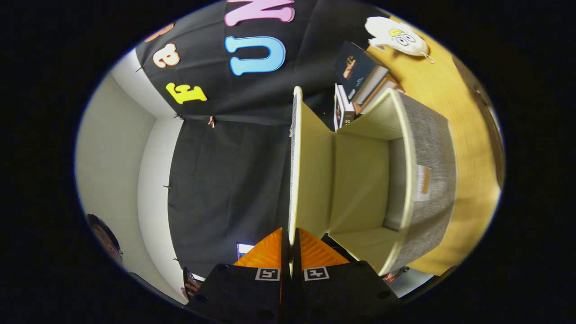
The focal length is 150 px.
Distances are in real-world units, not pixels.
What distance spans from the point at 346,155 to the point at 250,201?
2.855 ft

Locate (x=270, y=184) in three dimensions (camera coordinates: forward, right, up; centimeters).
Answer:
(103.8, -15.2, -13.5)

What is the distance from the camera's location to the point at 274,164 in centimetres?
107.4

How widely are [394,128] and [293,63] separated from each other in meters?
0.66

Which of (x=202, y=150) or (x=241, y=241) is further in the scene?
(x=202, y=150)

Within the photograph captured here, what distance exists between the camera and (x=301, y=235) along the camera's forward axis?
0.12 m

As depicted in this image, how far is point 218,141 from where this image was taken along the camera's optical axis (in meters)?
1.11

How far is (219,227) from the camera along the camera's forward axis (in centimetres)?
93.4

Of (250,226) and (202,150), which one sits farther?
(202,150)

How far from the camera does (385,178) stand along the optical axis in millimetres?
301

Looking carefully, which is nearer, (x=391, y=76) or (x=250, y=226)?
(x=391, y=76)

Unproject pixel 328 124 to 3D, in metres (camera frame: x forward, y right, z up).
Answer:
(1.034, 0.273, 0.370)

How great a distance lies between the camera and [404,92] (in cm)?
24.2

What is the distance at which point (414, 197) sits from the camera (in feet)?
0.32

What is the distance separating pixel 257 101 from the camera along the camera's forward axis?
91.9cm

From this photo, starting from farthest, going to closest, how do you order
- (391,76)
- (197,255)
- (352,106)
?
(197,255), (352,106), (391,76)

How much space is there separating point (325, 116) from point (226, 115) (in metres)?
0.81

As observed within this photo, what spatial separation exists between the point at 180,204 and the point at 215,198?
1.242ft

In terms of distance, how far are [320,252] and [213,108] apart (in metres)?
1.31

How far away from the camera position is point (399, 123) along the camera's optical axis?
0.19 metres

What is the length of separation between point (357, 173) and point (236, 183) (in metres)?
0.92

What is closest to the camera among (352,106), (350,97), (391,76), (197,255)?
(391,76)

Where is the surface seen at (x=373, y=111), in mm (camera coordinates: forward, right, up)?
(176, 118, 93)
